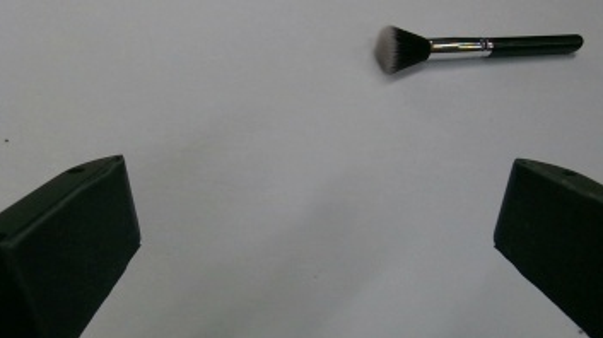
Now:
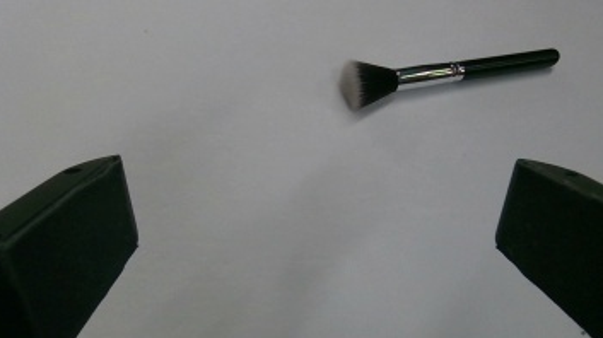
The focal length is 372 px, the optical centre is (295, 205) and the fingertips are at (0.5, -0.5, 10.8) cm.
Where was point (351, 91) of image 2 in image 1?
[386, 52]
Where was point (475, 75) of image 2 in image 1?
[502, 53]
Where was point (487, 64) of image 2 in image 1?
[515, 43]
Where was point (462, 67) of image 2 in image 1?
[490, 43]
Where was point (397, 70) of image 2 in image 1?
[430, 40]
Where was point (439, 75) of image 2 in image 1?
[469, 48]
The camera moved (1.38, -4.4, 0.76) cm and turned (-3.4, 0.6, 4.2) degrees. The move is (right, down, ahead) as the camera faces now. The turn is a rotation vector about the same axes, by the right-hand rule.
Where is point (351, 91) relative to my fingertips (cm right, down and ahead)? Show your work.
In image 1: (386, 52)
Lens distortion: small
Without the rotation = (386, 52) rotated by (3.4, -0.6, -4.2) degrees = (372, 20)
Disparity in y = 20 − 91 = -71 px
Pixels from centre = 20 − 205 = -185 px
Depth = (focal length × move down − pixels from centre × move ahead) ÷ disparity = (372 × (-4.4) − (-185) × 0.76) ÷ (-71) = (-1636.8 − (-140.6)) ÷ (-71) = -1496.2 ÷ (-71) = 21.1 cm
Right of the camera = (x − centre x) × depth ÷ focal length = (351 − 295) × 21.1 ÷ 372 = 3.2 cm
Down from the camera = (y − centre y) × depth ÷ focal length = (91 − 205) × 21.1 ÷ 372 = -6.5 cm
From the fingertips = (right, down, depth) − fingertips = (3.2, -6.5, 21.1) − (0.5, -0.5, 10.8) = (2.7, -6.0, 10.3) cm
Between the fingers? no
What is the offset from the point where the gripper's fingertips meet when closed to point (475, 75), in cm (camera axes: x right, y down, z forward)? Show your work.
In image 1: (502, 53)
Lens distortion: small
Without the rotation = (502, 53) rotated by (3.4, -0.6, -4.2) degrees = (490, 12)
Disparity in y = 12 − 75 = -63 px
Pixels from centre = 12 − 205 = -193 px
Depth = (focal length × move down − pixels from centre × move ahead) ÷ disparity = (372 × (-4.4) − (-193) × 0.76) ÷ (-63) = (-1636.8 − (-146.68)) ÷ (-63) = -1490.12 ÷ (-63) = 23.7 cm
Right of the camera = (x − centre x) × depth ÷ focal length = (475 − 295) × 23.7 ÷ 372 = 11.5 cm
Down from the camera = (y − centre y) × depth ÷ focal length = (75 − 205) × 23.7 ÷ 372 = -8.3 cm
From the fingertips = (right, down, depth) − fingertips = (11.5, -8.3, 23.7) − (0.5, -0.5, 10.8) = (11.0, -7.8, 12.9) cm
Between the fingers? no
